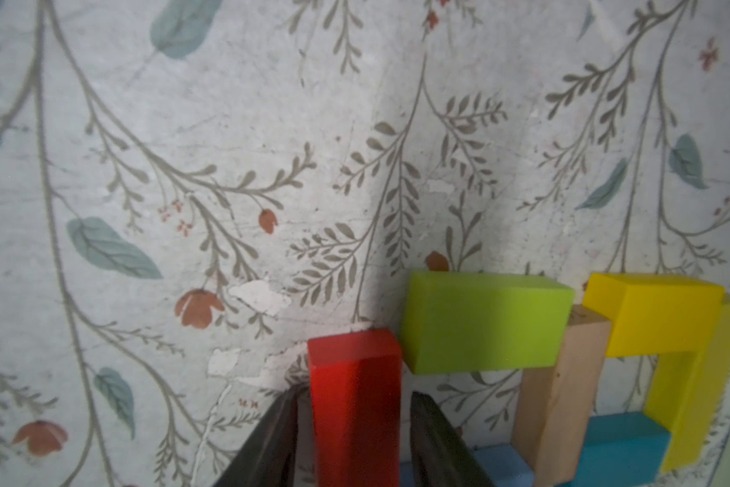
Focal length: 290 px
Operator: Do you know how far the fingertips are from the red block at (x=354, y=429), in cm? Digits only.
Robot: 0.6
